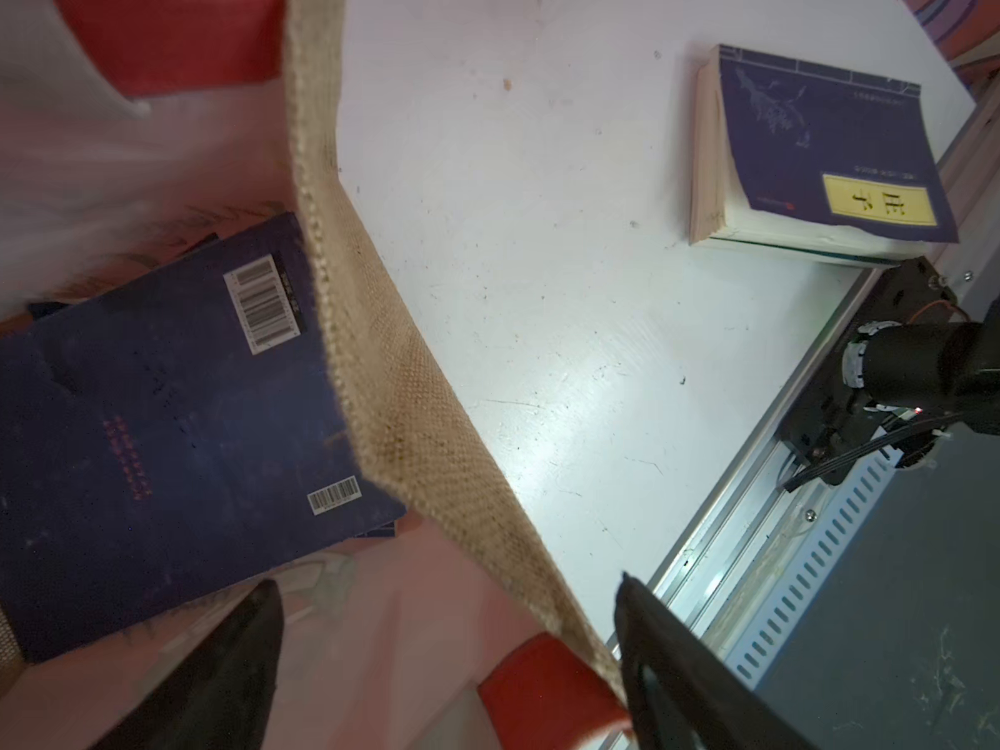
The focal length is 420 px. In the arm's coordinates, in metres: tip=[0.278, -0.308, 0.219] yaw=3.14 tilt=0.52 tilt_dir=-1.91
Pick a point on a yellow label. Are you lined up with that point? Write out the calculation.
Yellow label: pixel (895, 204)
Going straight down, the gripper lands at: (391, 450)
Offset right in the image ≈ 0.369 m
Offset up in the image ≈ 0.167 m
Image right, in the arm's axes = (cos(yaw), sin(yaw)) = (cos(3.14), sin(3.14)) = (-1.000, 0.002)
Image up, in the arm's axes = (-sin(yaw), cos(yaw)) = (-0.002, -1.000)
Move = offset right × image right + offset up × image up = 0.369 × (-1.000, 0.002) + 0.167 × (-0.002, -1.000) = (-0.369, -0.166) m
New position = tip + move = (0.278, -0.308) + (-0.369, -0.166) = (-0.091, -0.474) m
Length of the move = √((-0.369)² + (-0.166)²) = 0.405 m
Lined up (within 0.02 m)? 0.405 ≥ 0.02, so no
